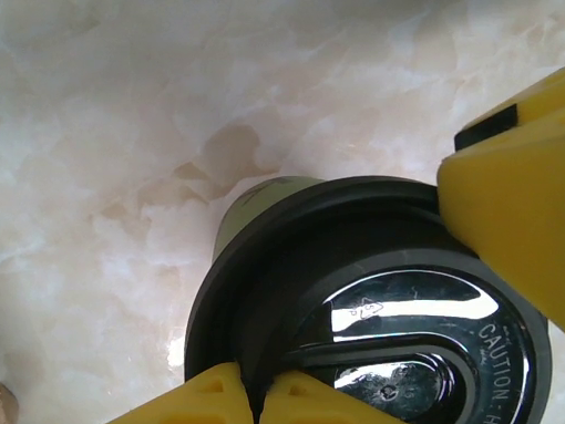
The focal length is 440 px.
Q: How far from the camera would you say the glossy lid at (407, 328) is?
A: That's 0.091m.
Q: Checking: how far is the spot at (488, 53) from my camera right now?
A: It's roughly 0.206m from the lens.
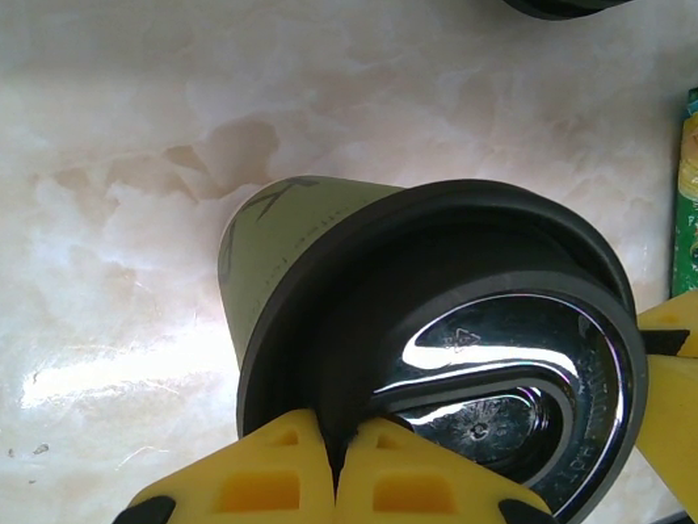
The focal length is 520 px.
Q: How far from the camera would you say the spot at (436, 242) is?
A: That's 0.092m.
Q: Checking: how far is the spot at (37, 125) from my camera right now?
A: It's roughly 0.157m from the lens.
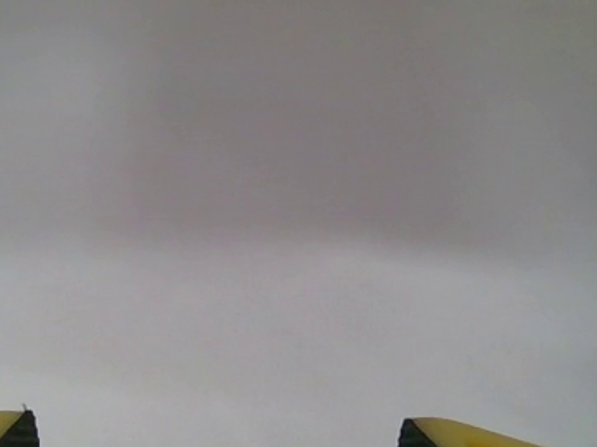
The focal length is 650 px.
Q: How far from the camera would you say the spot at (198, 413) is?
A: That's 0.146m.
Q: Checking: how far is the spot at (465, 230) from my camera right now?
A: It's roughly 0.155m from the lens.
